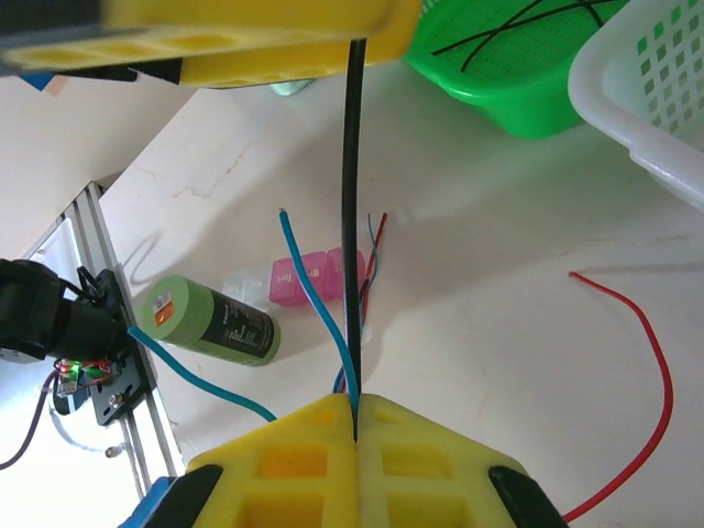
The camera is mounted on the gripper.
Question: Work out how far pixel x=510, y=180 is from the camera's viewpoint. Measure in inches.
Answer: About 13.0 inches.

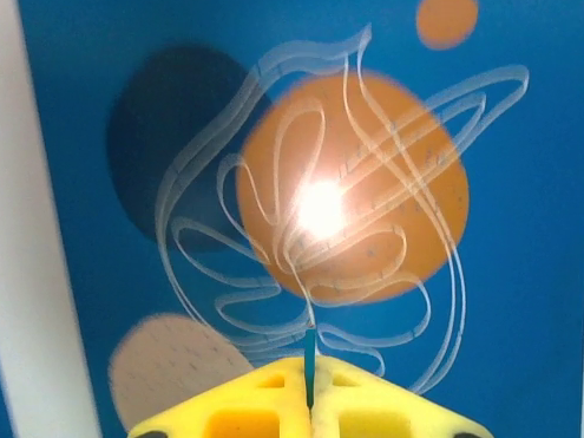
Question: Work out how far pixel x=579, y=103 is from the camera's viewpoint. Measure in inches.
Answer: About 10.0 inches.

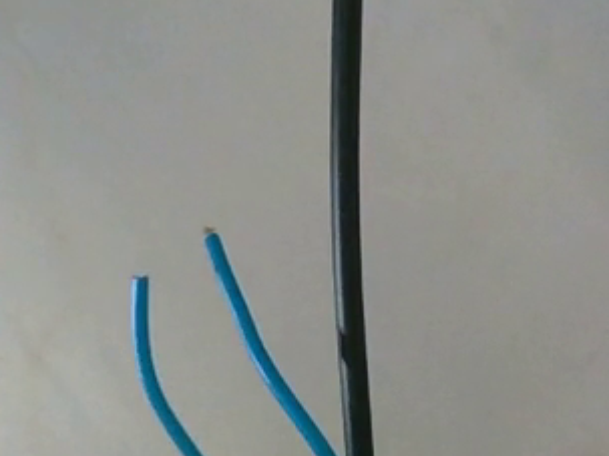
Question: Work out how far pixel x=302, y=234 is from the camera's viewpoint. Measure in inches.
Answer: About 6.3 inches.

